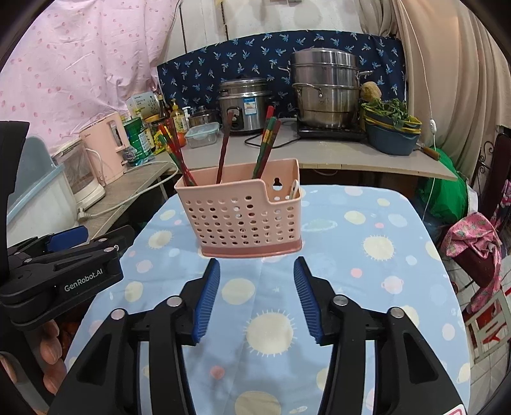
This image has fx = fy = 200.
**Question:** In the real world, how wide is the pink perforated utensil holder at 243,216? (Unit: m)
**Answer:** 0.178 meters.

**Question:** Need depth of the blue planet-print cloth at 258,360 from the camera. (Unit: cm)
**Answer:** 19.8 centimeters.

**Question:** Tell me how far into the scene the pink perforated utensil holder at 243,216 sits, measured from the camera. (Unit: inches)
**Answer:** 11.5 inches.

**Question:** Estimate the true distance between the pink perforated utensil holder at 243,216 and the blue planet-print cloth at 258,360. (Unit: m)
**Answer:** 0.203 meters.

